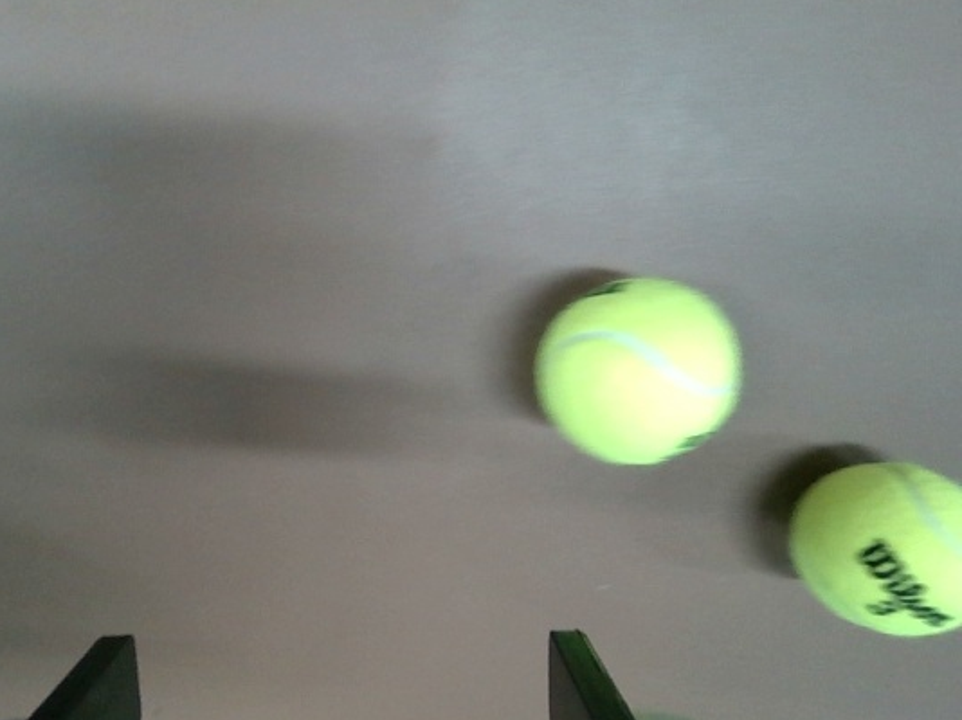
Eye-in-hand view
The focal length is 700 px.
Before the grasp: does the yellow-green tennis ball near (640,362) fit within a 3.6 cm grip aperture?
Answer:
No
